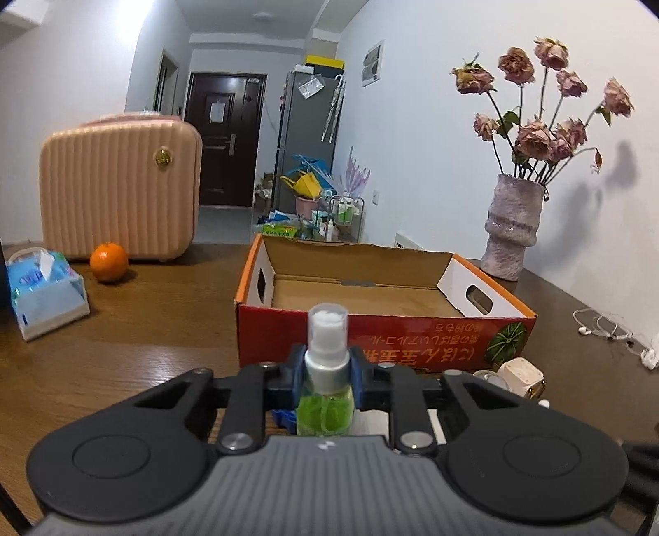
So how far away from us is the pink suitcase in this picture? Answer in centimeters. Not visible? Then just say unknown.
38.6

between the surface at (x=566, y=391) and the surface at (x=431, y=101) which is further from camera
surface at (x=431, y=101)

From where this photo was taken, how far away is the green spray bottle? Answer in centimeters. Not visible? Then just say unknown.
12.9

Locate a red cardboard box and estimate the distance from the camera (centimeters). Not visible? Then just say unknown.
(x=412, y=342), 27.7 cm

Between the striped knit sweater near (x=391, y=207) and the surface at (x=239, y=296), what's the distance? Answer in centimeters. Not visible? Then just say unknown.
unknown

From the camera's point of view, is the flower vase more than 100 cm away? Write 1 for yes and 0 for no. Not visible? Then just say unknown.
0.

